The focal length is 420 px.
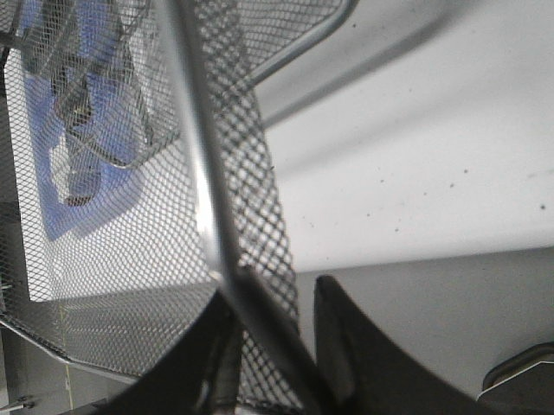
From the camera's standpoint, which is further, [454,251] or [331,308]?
[454,251]

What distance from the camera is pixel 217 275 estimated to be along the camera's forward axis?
0.084 meters

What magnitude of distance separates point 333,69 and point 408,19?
3.7 cm

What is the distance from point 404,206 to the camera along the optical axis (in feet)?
0.550

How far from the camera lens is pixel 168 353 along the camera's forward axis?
81 millimetres

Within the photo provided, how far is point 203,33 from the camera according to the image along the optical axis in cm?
9.2

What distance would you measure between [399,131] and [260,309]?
10.2cm

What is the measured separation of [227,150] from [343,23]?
0.108m

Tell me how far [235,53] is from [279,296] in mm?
61

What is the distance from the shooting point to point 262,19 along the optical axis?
20.3 cm

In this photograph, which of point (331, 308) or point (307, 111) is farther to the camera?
point (307, 111)

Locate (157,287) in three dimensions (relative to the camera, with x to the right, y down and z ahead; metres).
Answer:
(-0.061, 0.045, 0.213)

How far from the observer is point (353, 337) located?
0.083m

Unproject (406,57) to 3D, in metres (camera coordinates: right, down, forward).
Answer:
(0.046, -0.052, 0.157)

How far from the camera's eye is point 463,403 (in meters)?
0.061

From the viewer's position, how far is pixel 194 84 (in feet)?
0.275

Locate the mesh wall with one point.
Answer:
(252, 181)

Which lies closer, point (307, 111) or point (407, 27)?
point (407, 27)
